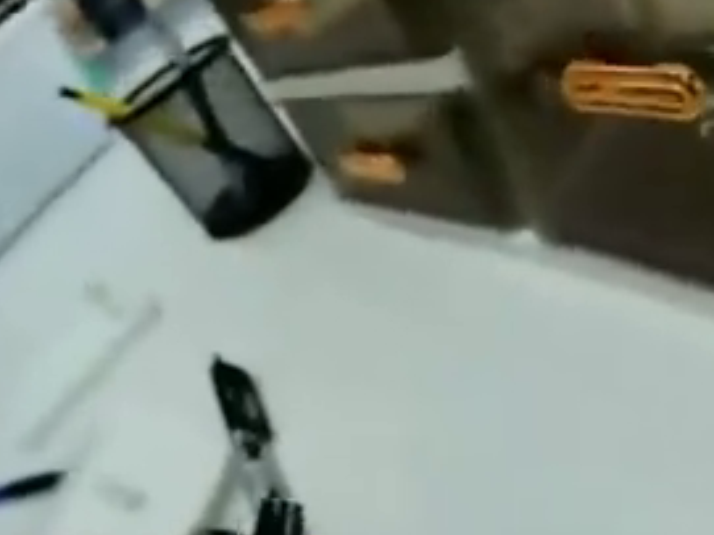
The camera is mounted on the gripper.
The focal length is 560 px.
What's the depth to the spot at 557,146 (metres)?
0.152

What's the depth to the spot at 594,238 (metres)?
0.167

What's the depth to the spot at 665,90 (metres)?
0.109

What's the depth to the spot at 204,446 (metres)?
0.188

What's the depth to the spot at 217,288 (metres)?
0.287

